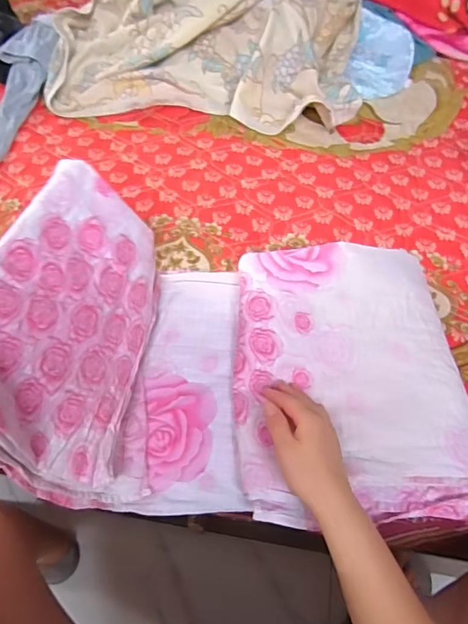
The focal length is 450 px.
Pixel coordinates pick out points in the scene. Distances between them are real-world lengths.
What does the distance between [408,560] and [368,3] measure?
4.098 ft

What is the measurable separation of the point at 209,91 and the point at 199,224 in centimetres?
37.5

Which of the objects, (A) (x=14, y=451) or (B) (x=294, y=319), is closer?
(A) (x=14, y=451)

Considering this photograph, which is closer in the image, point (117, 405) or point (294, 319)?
point (117, 405)

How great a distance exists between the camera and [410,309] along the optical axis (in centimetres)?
58.2

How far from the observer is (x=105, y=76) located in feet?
3.077

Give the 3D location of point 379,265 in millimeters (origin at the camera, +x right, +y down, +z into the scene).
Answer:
(194, -62, 605)

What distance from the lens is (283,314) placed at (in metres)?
0.573

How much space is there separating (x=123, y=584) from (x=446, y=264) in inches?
32.22

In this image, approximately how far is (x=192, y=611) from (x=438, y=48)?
1368 millimetres

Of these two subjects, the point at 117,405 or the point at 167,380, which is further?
the point at 167,380

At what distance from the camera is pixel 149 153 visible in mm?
860

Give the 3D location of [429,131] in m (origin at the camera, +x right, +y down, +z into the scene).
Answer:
(0.407, -0.377, 0.957)

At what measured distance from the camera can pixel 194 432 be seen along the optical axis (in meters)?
0.524

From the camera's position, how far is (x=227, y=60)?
36.75 inches

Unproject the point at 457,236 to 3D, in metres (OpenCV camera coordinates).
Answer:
(0.371, -0.126, 0.761)

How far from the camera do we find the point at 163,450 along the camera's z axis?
0.520 m

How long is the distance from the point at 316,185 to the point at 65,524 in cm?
82.5

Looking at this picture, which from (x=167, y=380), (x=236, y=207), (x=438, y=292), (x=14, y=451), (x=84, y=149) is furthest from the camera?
(x=84, y=149)

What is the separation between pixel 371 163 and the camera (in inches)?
34.69

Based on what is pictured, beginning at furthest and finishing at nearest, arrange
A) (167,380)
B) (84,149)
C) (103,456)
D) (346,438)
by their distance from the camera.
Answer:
(84,149) > (167,380) > (346,438) > (103,456)

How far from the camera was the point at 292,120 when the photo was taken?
0.905 meters

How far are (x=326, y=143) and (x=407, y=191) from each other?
192 millimetres
